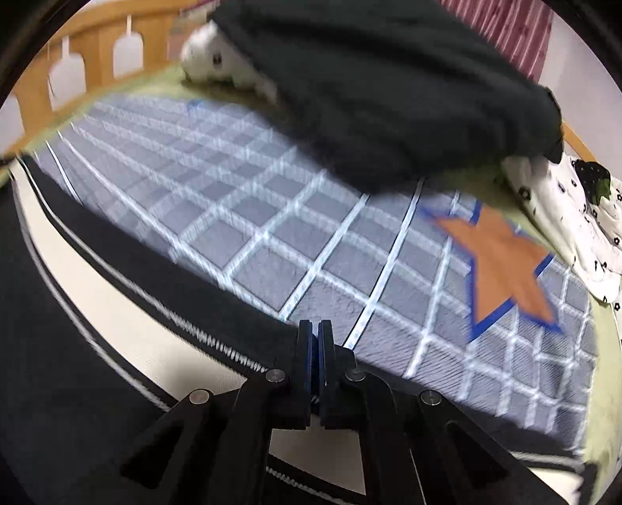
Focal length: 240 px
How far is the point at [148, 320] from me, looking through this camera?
It's 4.7 in away.
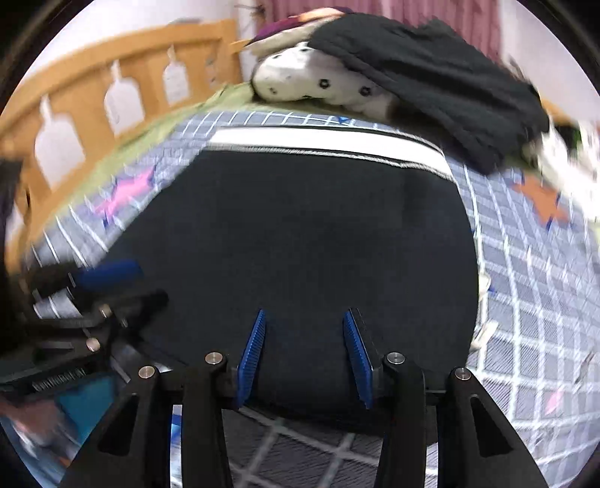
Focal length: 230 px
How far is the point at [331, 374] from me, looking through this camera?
It's 3.9 in away.
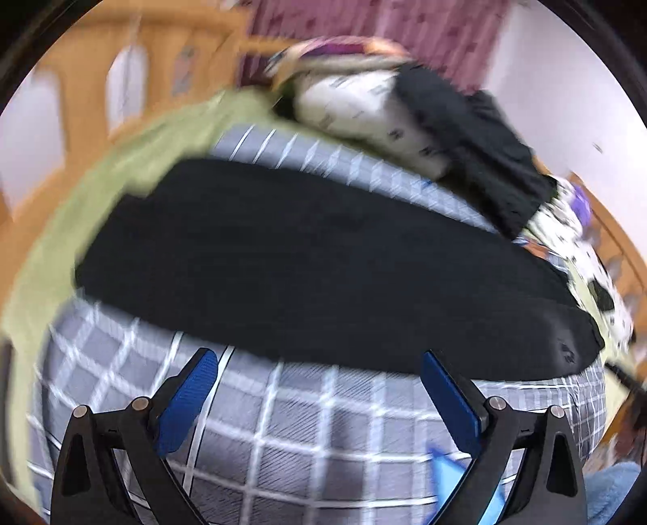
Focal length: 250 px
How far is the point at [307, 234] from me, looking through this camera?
It's 10.8 in away.
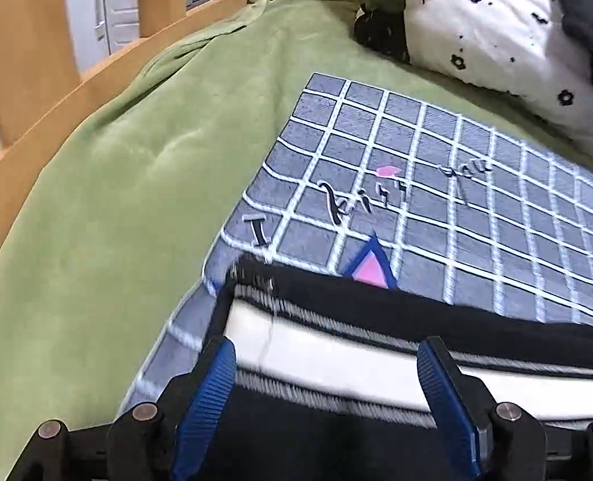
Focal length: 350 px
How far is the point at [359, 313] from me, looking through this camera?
It's 7.5 in away.
